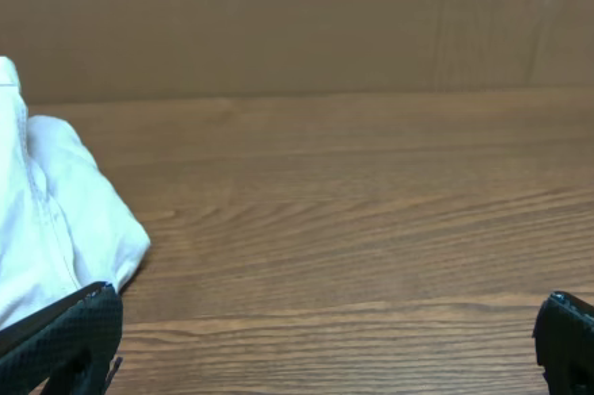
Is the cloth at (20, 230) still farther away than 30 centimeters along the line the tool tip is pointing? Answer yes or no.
No
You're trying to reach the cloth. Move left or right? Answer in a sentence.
From the hand's current position, the cloth is to the left.
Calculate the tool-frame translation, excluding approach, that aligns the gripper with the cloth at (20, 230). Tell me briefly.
Shift 20.5 centimeters to the left and 9.9 centimeters down.
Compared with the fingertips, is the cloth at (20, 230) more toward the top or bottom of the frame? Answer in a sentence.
The cloth at (20, 230) is nearer the top of the frame than the fingertips.
